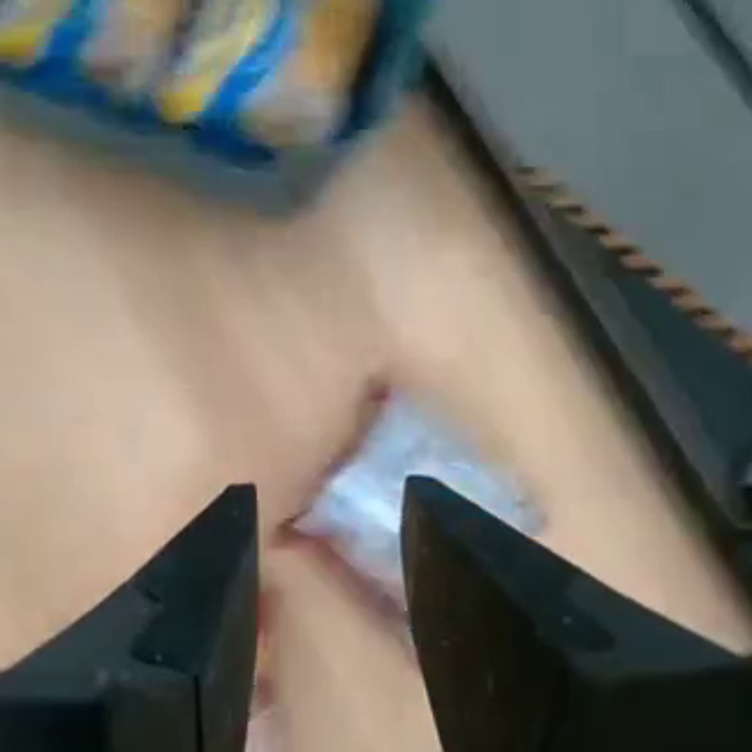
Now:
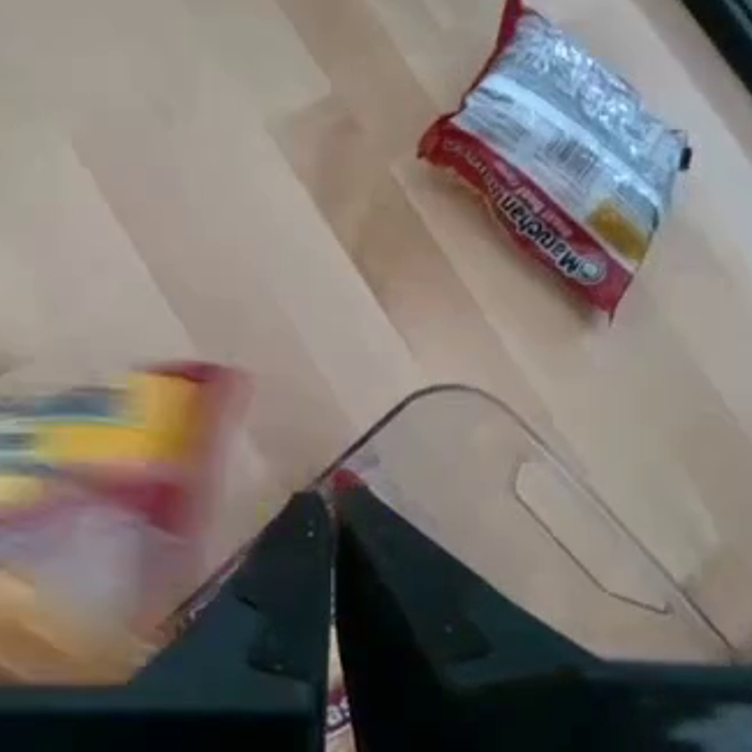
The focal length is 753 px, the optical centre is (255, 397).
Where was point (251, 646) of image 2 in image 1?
on the gripper
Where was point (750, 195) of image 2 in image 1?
[612, 533]
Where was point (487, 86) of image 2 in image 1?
[335, 479]
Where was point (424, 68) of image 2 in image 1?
[299, 419]
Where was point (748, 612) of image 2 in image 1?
out of view
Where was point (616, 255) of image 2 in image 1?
hidden
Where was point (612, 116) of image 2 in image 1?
hidden
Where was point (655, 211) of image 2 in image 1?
hidden
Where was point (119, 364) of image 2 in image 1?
out of view
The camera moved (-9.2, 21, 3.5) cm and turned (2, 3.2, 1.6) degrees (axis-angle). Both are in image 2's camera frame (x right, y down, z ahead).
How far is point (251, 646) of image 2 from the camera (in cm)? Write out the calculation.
Same point in image 1: it moves with the camera, so can't triangulate
Depth by eye ≈ 6.1 cm
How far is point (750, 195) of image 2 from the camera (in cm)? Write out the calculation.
Same point in image 1: (612, 533)
Lens distortion: small
Corrected for the turn = (612, 533) rotated by (-2, -3.2, -1.6) degrees = (568, 547)
Shift in y = 547 - 195 = 352 px
Pixels from centre = 547 - 397 = 150 px
Depth = (focal length × move down - pixels from centre × move ahead) / shift = (753 × 21 - 150 × 3.5) / 352 = (15813 - 525) / 352 = 15288 / 352 = 43.4 cm
